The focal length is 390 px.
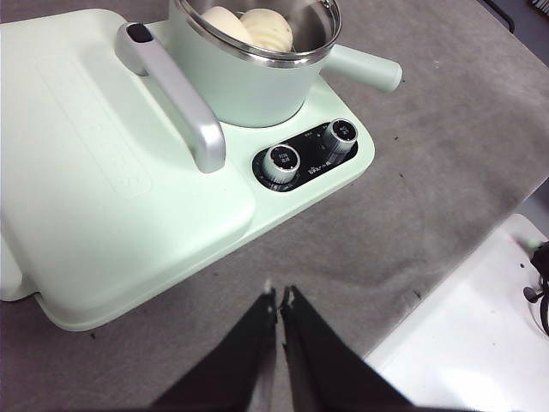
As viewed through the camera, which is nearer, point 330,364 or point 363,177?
point 330,364

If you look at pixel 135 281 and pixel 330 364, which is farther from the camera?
pixel 135 281

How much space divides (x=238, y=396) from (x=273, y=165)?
29.3 centimetres

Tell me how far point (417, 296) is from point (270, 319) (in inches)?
14.28

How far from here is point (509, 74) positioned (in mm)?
720

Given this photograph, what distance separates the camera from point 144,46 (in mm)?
303

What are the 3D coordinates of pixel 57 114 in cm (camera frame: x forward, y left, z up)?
(29.8, 17.0, 7.0)

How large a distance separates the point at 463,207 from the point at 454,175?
5.0cm

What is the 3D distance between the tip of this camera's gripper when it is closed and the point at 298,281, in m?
0.270

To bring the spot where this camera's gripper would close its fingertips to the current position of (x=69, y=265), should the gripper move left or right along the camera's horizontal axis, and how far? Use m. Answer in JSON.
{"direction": "left", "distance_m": 0.136}

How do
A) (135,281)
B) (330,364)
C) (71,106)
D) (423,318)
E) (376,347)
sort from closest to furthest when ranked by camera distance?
(330,364)
(135,281)
(71,106)
(376,347)
(423,318)

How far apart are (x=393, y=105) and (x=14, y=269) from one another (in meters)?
0.502

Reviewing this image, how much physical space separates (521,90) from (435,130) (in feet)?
0.860

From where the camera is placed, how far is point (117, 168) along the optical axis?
0.291 meters

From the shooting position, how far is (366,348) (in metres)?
0.376

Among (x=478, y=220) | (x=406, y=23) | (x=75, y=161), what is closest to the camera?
(x=75, y=161)

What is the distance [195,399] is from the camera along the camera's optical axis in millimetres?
69

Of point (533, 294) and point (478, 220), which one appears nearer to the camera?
point (533, 294)

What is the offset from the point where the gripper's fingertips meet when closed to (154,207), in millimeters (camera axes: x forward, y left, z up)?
(161, 93, 29)

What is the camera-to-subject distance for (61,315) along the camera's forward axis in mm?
253

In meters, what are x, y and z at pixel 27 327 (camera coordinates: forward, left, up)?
(0.299, 0.194, -0.093)

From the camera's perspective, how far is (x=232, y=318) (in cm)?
35.1

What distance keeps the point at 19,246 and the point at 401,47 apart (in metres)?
0.616

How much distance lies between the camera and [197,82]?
35.9 cm

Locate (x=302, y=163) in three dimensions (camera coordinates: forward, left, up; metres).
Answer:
(0.387, -0.021, 0.043)

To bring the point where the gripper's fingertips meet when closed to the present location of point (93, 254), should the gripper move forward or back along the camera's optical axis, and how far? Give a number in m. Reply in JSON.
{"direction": "forward", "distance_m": 0.135}

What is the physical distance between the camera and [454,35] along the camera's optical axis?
2.377ft
